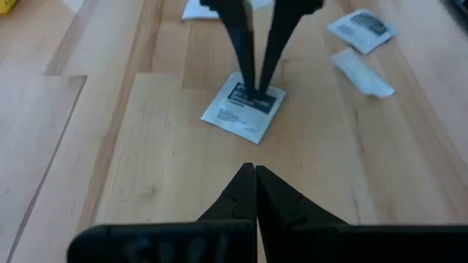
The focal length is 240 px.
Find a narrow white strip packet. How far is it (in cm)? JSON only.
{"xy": [364, 77], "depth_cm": 20.3}
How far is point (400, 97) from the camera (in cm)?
19.2
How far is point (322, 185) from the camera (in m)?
0.157
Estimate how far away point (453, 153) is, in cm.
16.5
